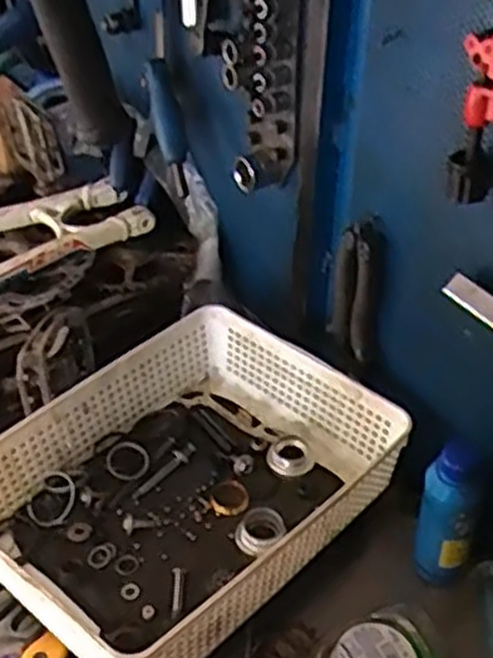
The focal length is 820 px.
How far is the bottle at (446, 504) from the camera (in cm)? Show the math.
Edges: (459, 441), (433, 585)
Actual size: about 12.1 cm
Size in pixels = sqrt((459 - 433)^2 + (585 - 441)^2) = 146 px
Depth = focal length * actual size / size in pixels = 820 * 12.1 / 146 = 68.0 cm
